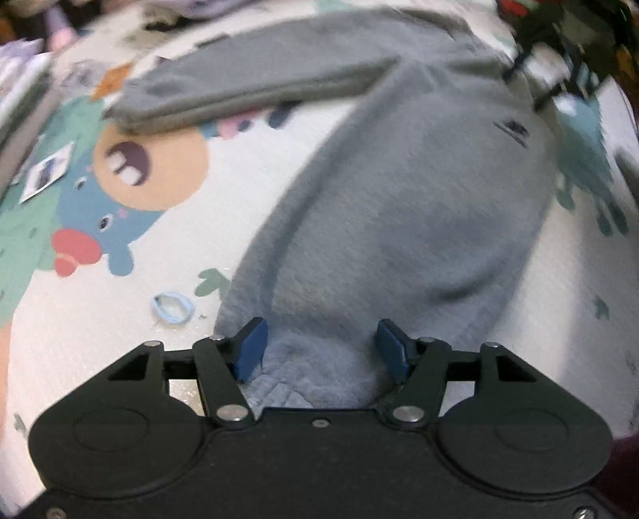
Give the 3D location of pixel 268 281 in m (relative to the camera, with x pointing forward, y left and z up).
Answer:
(0.166, 0.031, -0.014)

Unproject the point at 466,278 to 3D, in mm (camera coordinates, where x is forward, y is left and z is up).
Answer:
(173, -91, -13)

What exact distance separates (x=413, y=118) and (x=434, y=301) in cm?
15.1

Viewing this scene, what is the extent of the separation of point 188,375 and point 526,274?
0.231 meters

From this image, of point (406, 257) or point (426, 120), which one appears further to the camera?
point (426, 120)

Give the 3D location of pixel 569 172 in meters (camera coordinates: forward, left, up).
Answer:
(0.240, -0.279, 0.096)

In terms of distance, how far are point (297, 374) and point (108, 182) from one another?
23.6cm

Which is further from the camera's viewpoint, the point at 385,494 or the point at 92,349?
the point at 92,349

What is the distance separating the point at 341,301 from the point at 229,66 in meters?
0.256

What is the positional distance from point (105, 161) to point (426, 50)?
1.208 feet

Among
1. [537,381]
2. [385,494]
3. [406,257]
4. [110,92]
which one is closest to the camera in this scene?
[385,494]

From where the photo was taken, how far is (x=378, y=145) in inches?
8.02

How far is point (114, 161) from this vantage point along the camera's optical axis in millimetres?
225

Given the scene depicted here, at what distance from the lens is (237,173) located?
21.8 cm

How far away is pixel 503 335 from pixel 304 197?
16.5 centimetres

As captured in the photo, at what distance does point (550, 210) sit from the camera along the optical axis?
0.217 meters

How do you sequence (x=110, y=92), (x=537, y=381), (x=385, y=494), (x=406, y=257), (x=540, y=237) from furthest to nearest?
(x=110, y=92) → (x=540, y=237) → (x=406, y=257) → (x=537, y=381) → (x=385, y=494)

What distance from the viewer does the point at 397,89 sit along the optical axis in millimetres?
227

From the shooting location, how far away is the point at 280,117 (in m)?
0.242

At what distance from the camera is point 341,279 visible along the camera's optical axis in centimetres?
16.9

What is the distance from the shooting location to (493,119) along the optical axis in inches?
9.35

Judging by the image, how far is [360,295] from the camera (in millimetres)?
166

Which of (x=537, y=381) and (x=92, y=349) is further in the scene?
(x=92, y=349)
